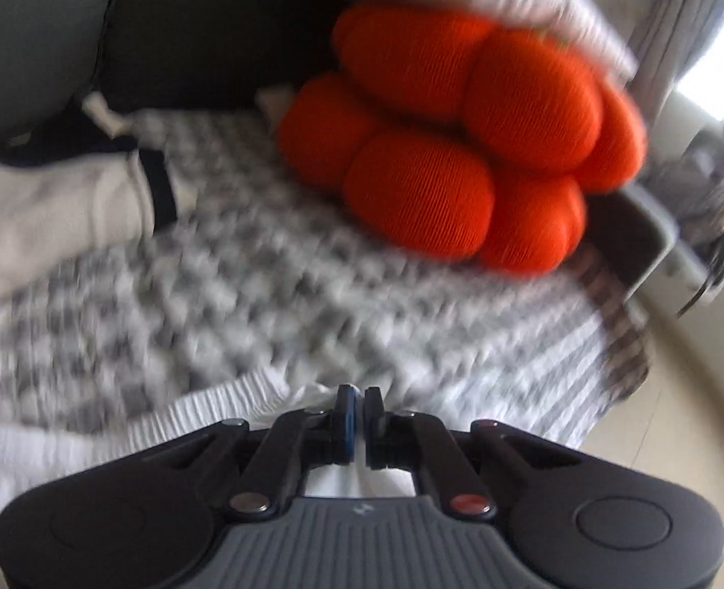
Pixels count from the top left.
Say the depth of the surface at (415, 130). (in centimeters) Tell me briefly. Maybe 30.9 cm.
Say the depth of the white garment seen at (236, 398). (in centimeters) Tell me briefly. Maybe 15.1 cm.
Say the depth of the surface at (244, 182). (in centimeters) Tell me briefly. Maybe 32.9 cm.
Say the depth of the surface at (312, 10). (in centimeters) Tell me briefly. Maybe 40.4 cm.
Say the depth of the surface at (132, 201). (in centimeters) Tell me briefly. Maybe 20.9 cm.
Say the depth of the surface at (430, 222). (in centimeters) Tell me briefly. Maybe 29.1 cm.
How far is the white garment seen at (236, 398) to the surface at (523, 465)? (in centimeters) Tell me briefly. 12.1 cm
How much distance separates the camera from the surface at (523, 465)? (in centimeters) Tell me briefly. The surface at (523, 465) sits about 6.6 cm away.
